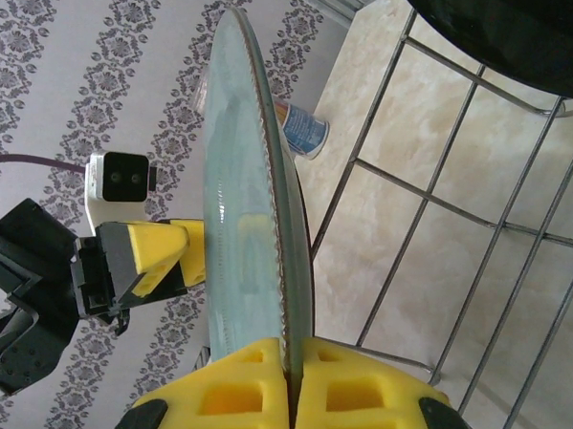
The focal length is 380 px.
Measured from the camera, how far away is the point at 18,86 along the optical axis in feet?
1.946

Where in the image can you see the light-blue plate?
[240, 223]

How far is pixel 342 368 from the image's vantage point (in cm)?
7.4

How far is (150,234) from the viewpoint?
0.813 ft

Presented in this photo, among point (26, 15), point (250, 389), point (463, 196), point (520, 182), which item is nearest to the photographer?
point (250, 389)

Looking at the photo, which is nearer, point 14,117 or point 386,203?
point 386,203

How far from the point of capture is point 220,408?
0.069m

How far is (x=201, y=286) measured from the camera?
75.0cm

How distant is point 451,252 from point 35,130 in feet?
2.142

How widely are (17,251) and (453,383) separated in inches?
13.96

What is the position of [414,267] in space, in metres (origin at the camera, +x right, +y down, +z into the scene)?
(0.106, 0.044, 0.311)

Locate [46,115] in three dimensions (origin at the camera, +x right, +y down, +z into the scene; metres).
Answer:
(-0.396, -0.164, 0.613)

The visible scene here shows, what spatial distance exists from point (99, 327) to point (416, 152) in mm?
656

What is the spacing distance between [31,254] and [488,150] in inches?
15.15

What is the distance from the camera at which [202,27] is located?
650mm

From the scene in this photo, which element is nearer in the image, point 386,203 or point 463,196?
point 463,196

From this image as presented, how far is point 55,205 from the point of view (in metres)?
0.643

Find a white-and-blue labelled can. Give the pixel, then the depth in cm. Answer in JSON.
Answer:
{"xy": [297, 127], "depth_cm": 55.8}

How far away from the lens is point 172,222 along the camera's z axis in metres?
0.312
